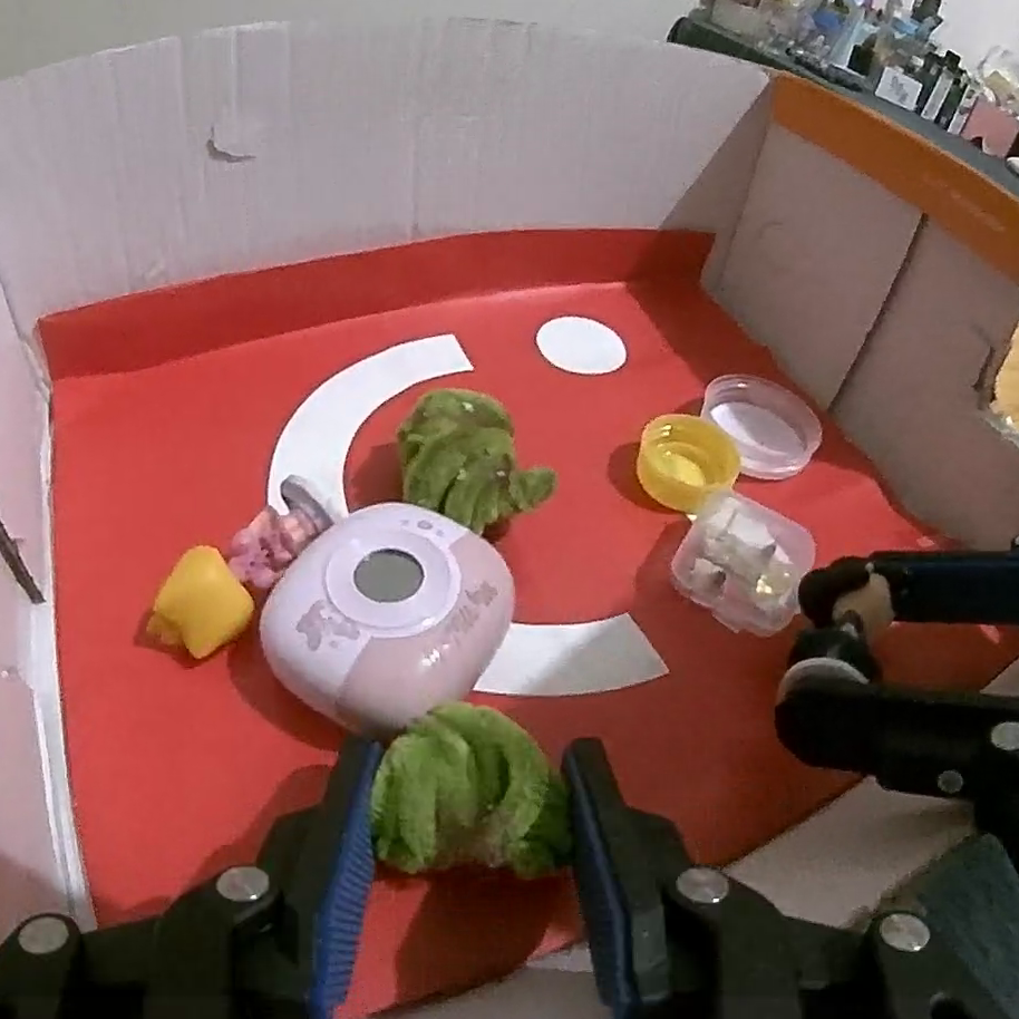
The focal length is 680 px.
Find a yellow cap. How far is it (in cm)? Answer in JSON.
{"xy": [685, 461], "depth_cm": 19.0}
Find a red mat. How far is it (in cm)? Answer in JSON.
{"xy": [203, 737], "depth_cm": 13.5}
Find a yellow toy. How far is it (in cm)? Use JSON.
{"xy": [200, 605], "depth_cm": 13.7}
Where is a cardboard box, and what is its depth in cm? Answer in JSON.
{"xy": [426, 135], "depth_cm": 18.2}
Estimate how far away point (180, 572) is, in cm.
13.8
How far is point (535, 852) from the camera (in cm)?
10.4
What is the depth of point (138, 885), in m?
0.114
